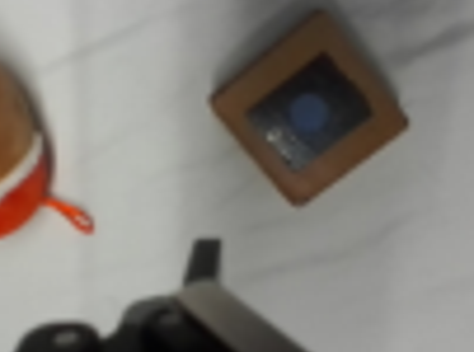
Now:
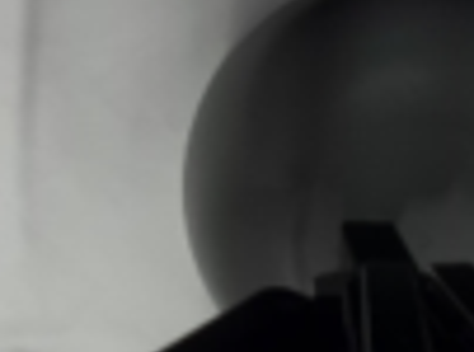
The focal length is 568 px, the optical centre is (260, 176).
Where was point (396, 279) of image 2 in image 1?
on the gripper
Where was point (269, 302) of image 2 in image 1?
on the gripper
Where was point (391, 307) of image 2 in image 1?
on the gripper
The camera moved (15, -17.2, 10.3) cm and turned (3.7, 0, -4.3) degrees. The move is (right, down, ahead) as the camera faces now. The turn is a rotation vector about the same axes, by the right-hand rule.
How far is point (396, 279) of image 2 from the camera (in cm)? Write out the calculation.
In image 1: it moves with the camera, so can't triangulate
Estimated depth ≈ 10.8 cm
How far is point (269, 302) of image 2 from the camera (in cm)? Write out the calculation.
In image 1: it moves with the camera, so can't triangulate
Estimated depth ≈ 11.2 cm
